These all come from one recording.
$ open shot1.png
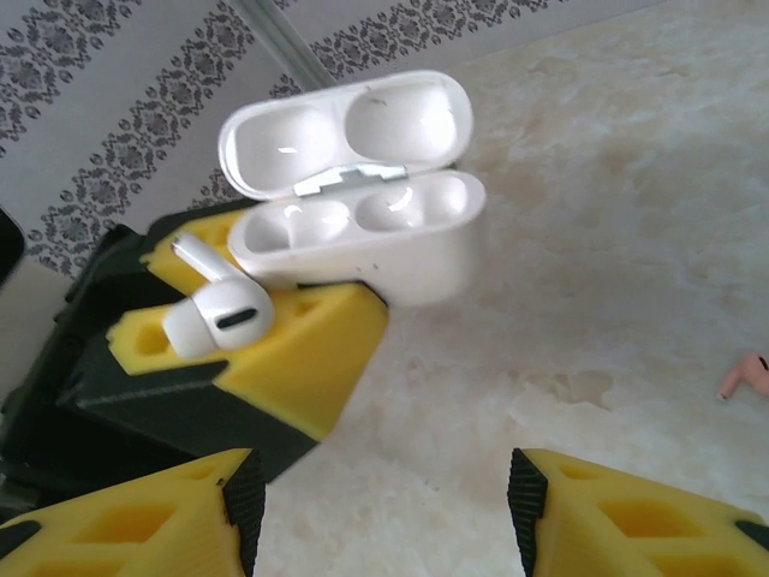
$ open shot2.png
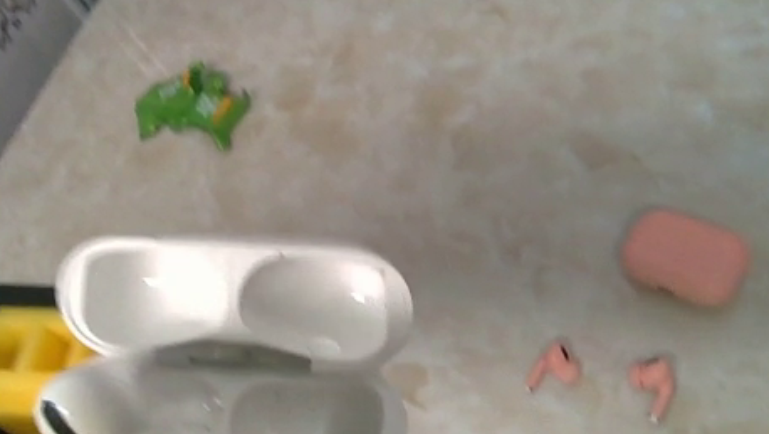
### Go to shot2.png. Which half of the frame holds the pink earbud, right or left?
right

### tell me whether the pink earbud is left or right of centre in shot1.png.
right

